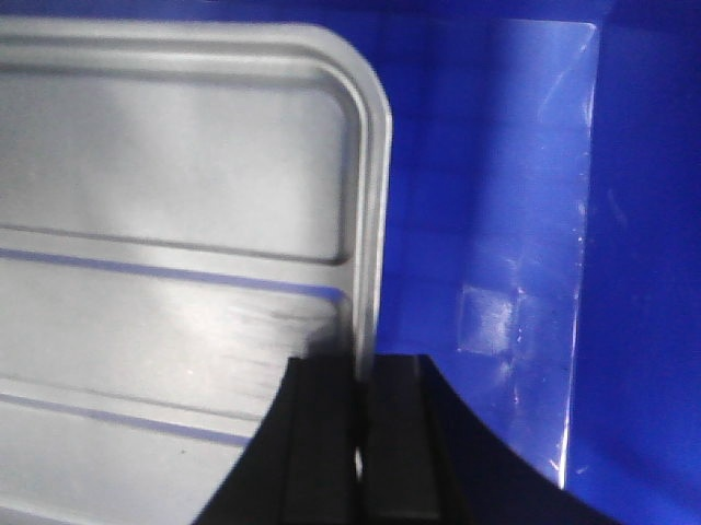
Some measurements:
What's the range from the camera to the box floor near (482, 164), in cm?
28.3

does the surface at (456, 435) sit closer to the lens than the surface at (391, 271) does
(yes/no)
Yes.

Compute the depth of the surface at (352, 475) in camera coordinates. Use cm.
8.1

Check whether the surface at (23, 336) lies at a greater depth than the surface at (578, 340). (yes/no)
No.

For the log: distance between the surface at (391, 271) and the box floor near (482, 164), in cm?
7.3

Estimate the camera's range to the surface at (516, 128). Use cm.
28.3

